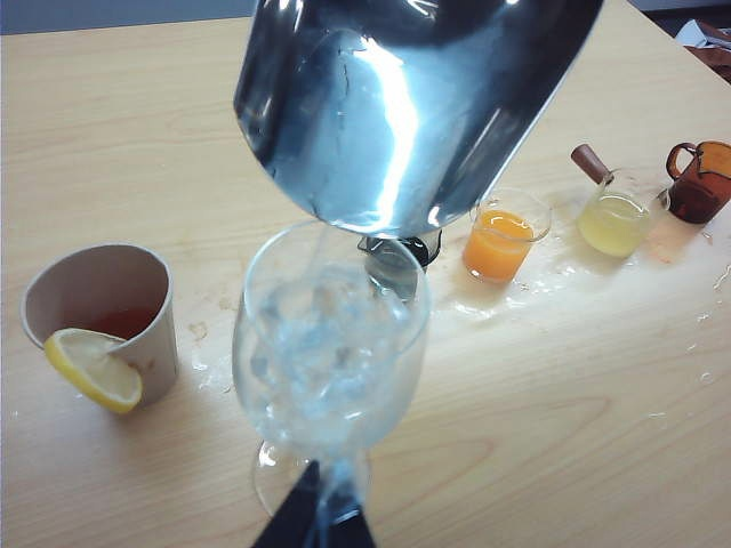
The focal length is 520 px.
Q1. How far does the camera sit from the table @ (571, 400)? Report lengths in mm. A rough figure will do.
A1. 387 millimetres

Q2. From where the camera is, is point (664, 62) the more distant one compared to point (135, 477)? True or false?
A2. True

Q3. Between the table @ (571, 400) and point (45, 32), what's the distance? Report lengths in mm. A rough figure will do.
A3. 658 millimetres

Q4. What's the difference between how far point (45, 32) is and how far point (136, 170) is from the camera? Report lengths in mm. A rough figure will do.
A4. 107 millimetres

